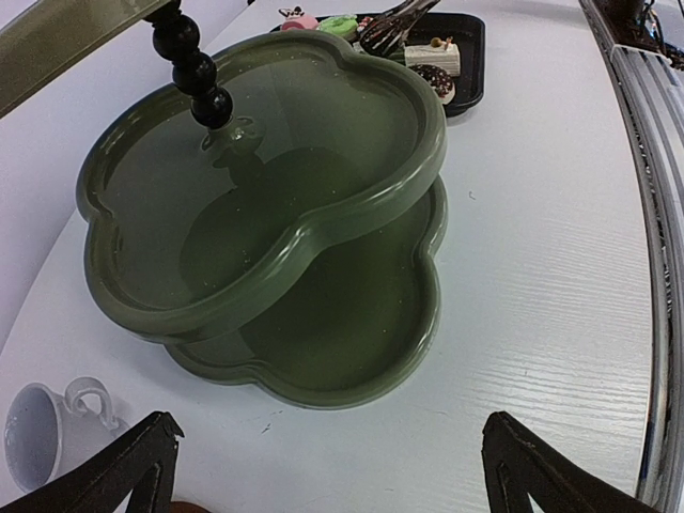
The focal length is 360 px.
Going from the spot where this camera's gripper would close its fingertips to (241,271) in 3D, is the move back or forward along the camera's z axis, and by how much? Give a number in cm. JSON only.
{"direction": "forward", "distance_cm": 6.2}

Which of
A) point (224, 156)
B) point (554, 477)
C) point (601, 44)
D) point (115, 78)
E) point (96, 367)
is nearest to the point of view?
point (554, 477)

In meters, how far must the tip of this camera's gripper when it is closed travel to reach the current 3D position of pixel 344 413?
0.158

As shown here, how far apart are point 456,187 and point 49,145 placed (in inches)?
21.72

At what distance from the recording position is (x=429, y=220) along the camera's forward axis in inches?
11.38

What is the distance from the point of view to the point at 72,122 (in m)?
0.441

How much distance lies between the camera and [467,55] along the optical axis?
411 millimetres

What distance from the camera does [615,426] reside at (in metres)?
0.180

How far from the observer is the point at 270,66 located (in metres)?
0.247

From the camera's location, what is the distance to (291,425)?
9.56 inches

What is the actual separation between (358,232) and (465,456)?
0.556 ft

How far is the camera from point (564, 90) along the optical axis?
1.126 ft

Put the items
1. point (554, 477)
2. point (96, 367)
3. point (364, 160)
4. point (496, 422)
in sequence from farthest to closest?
1. point (96, 367)
2. point (364, 160)
3. point (496, 422)
4. point (554, 477)

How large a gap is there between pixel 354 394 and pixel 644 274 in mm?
256

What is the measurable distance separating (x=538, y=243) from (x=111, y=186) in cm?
32.4

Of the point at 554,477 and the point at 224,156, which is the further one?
the point at 224,156

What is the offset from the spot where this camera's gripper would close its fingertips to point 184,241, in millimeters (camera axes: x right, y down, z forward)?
(-75, -58, 82)

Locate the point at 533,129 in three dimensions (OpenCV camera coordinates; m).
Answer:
(0.209, -0.125, 0.324)

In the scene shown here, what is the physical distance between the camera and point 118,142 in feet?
0.766

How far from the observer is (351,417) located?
0.236 m

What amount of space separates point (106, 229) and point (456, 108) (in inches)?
12.79

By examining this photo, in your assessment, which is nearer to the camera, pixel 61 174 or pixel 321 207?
pixel 321 207

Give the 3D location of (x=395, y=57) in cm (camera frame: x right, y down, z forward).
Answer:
(8.0, -24.2, 40.9)

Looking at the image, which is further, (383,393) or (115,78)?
(115,78)

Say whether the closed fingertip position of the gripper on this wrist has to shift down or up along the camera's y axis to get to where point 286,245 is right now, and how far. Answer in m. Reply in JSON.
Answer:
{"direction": "up", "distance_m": 0.055}

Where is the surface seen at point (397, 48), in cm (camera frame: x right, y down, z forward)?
(8.4, -26.2, 42.0)

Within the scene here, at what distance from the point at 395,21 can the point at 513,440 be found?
51.1cm
